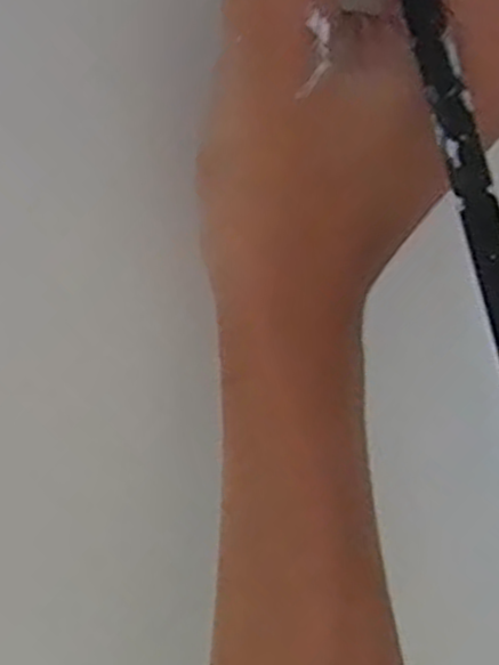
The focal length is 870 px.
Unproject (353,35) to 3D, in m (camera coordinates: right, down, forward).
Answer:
(0.022, -0.066, 0.196)

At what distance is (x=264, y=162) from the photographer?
20.4cm

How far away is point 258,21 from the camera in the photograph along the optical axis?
191 mm

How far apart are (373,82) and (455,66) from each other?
1.8 cm

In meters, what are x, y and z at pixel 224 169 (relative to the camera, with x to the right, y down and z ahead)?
(-0.007, -0.039, 0.210)

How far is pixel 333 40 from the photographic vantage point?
194mm

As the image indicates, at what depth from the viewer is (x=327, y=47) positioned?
19.3 cm

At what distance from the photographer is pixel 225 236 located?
21.7 centimetres

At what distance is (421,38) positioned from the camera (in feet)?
0.610

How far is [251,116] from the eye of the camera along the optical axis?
0.658ft

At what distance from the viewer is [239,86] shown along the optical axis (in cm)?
19.9

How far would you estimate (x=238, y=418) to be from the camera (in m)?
0.226

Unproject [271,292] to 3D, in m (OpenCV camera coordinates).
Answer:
(0.005, -0.010, 0.216)
